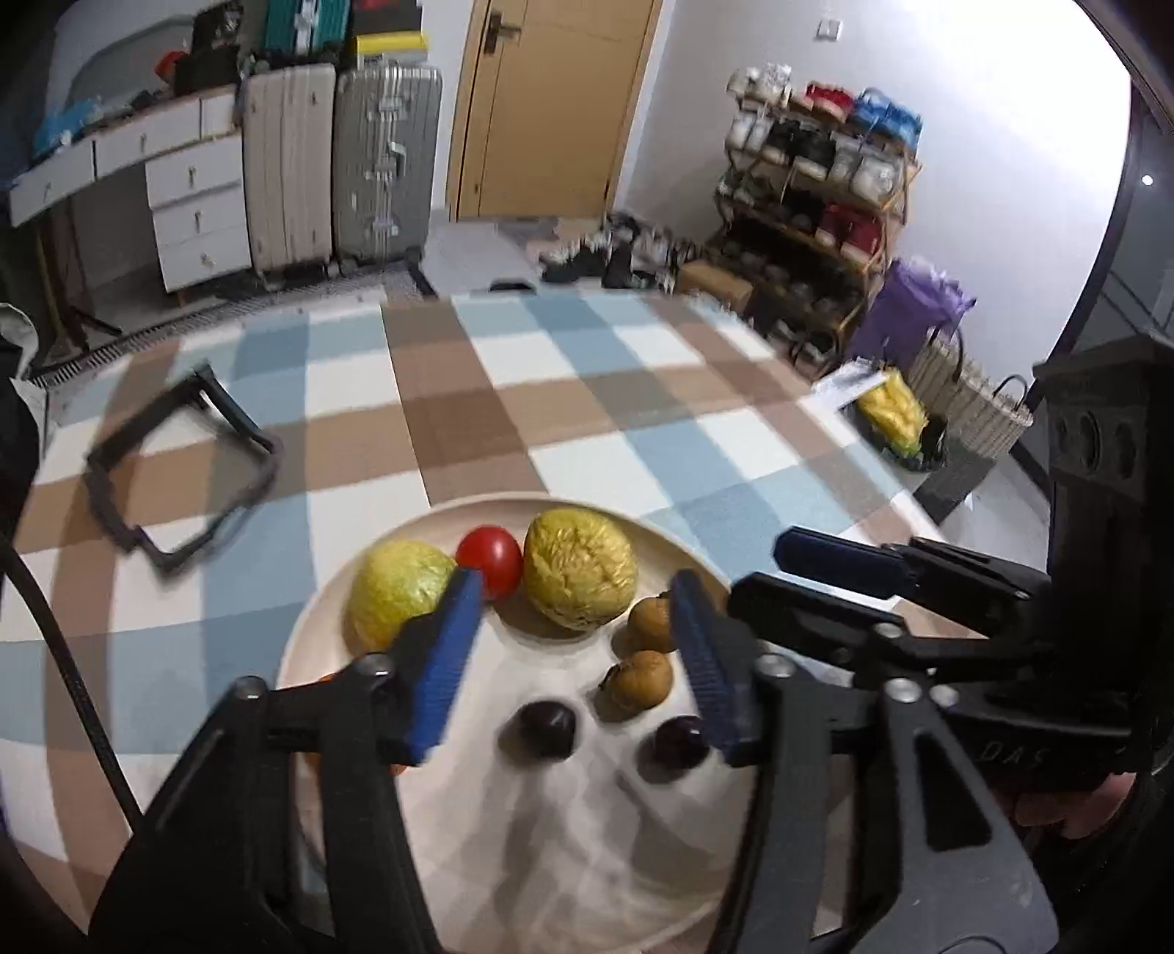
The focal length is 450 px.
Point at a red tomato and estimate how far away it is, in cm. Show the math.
Pixel: (490, 560)
Endpoints: (470, 530), (516, 588)
Apparent size = √((516 - 470)² + (588 - 530)²) = 74 px
Real size ≈ 3.1 cm
Depth = focal length × real size / apparent size = 450 × 3.1 / 74 = 18.9 cm
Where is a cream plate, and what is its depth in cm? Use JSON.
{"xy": [544, 830], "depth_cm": 12.7}
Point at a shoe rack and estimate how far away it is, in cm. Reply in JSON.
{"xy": [815, 191], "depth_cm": 120.1}
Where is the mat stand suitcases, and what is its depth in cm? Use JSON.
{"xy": [338, 162], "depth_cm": 109.3}
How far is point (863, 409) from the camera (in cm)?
70.4
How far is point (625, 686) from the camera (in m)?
0.16
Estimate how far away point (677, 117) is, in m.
1.81
